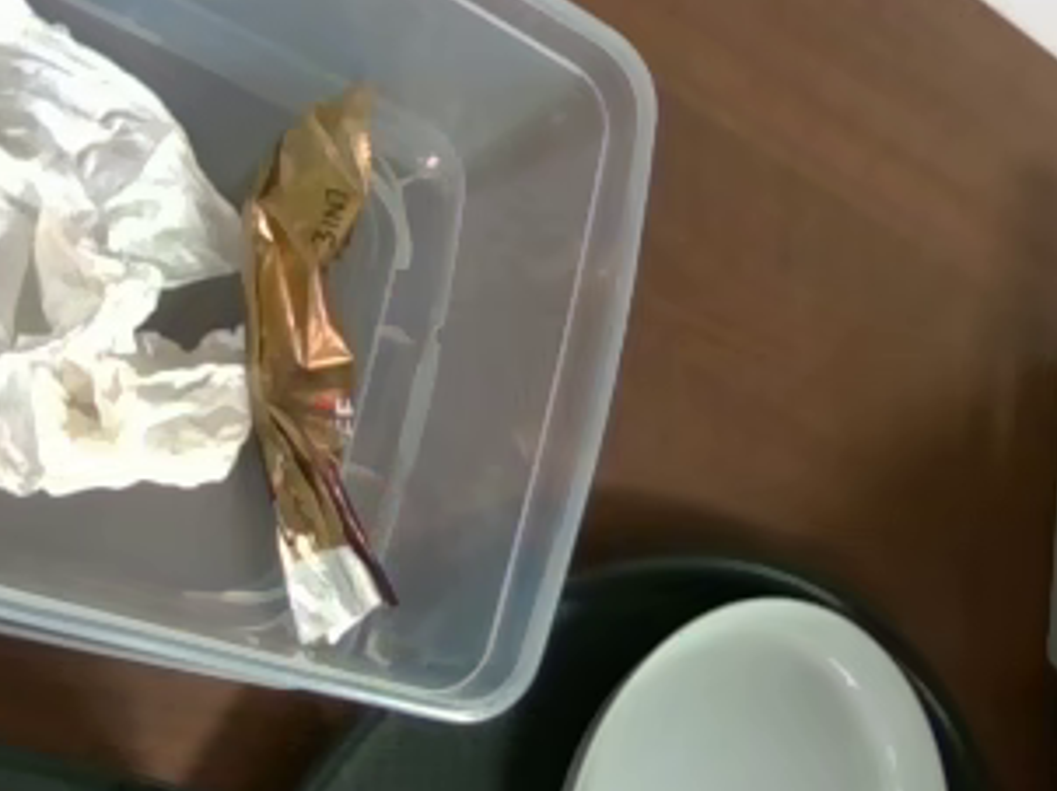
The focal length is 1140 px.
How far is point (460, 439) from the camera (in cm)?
34.1
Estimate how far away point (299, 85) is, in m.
0.363
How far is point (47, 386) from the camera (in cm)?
28.2
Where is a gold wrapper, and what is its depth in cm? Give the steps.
Position in the image: (306, 208)
Endpoints: (303, 119), (328, 637)
Apparent size = sqrt((328 - 303)^2 + (637 - 119)^2) = 519 px
Real size: about 15.0 cm
Depth = focal length * real size / apparent size = 1140 * 15.0 / 519 = 32.9 cm
